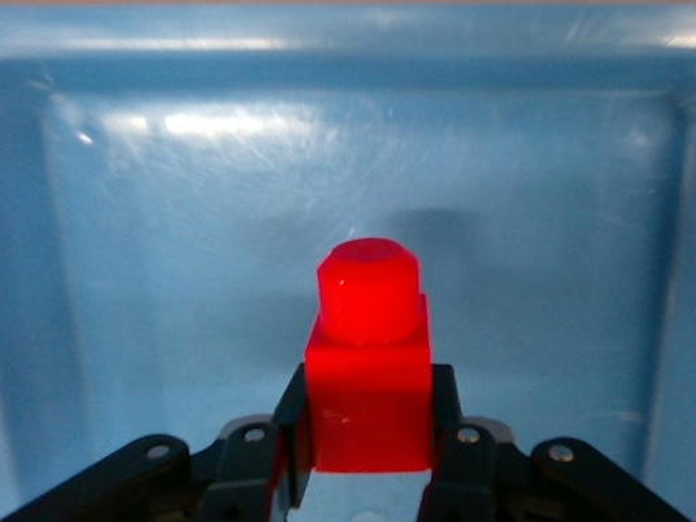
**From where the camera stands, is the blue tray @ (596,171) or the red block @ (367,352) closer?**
red block

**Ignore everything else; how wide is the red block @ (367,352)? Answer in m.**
0.031

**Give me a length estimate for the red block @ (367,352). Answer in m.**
0.061

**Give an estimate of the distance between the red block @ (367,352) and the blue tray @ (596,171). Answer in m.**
0.100

